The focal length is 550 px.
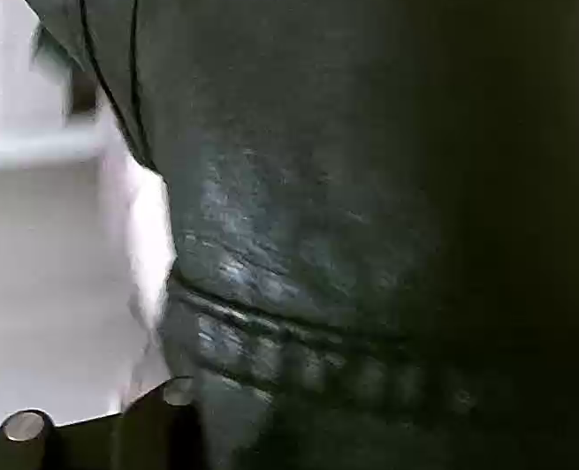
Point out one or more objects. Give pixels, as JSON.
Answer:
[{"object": "jacket", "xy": [382, 78]}]

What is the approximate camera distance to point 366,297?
0.235 feet

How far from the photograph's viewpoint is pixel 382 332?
7.1cm

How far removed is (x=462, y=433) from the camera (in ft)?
0.220

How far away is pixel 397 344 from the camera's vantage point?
70 mm
